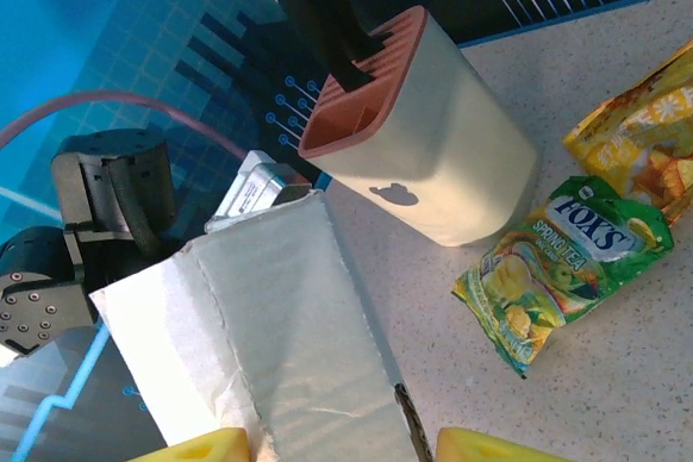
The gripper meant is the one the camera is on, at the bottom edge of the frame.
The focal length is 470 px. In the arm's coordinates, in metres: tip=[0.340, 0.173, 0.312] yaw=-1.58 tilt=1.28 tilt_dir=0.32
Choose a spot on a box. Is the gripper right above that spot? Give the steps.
Box: at (310, 370)
Spot straight below the gripper: (342, 451)
Error right in the image ≈ 0.004 m
Error up in the image ≈ 0.012 m
Image right, in the arm's axes = (cos(yaw), sin(yaw)) = (cos(-1.58), sin(-1.58)) = (-0.009, -1.000)
Image up, in the arm's axes = (-sin(yaw), cos(yaw)) = (1.000, -0.009)
Move = error right * image right + error up * image up = 0.004 * (-0.009, -1.000) + 0.012 * (1.000, -0.009) = (0.012, -0.004) m
Target = tip + move = (0.340, 0.173) + (0.012, -0.004) = (0.352, 0.169) m
Distance to move = sqrt(0.012^2 + (-0.004)^2) = 0.013 m
Lined up (within 0.02 m)? 0.013 < 0.02, so yes
